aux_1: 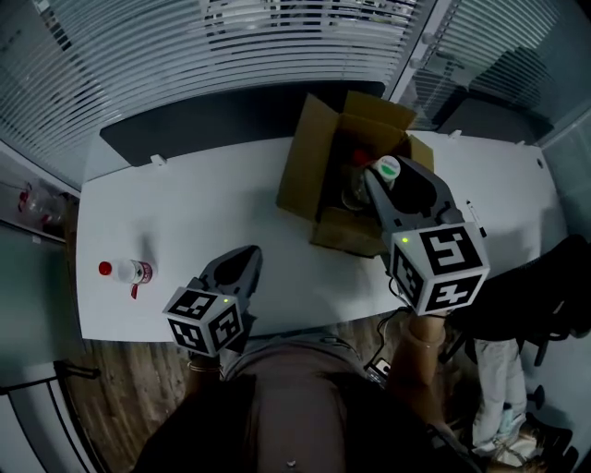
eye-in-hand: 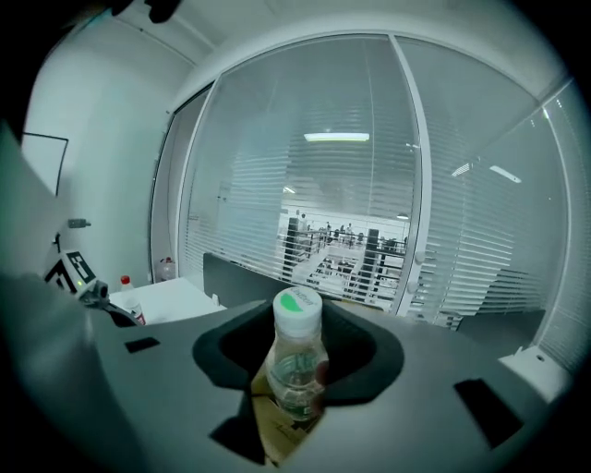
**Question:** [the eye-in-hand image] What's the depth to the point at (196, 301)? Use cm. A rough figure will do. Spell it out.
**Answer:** fifty-eight centimetres

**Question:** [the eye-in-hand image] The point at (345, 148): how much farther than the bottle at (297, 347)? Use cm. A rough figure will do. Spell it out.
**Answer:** thirty-five centimetres

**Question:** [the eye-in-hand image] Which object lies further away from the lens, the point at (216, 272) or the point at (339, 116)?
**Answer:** the point at (216, 272)

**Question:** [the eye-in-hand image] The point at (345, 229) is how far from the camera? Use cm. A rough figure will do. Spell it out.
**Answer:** forty-five centimetres

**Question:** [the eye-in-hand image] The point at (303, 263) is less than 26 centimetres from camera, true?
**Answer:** no

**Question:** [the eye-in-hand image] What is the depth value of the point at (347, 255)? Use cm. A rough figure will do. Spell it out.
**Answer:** forty-five centimetres

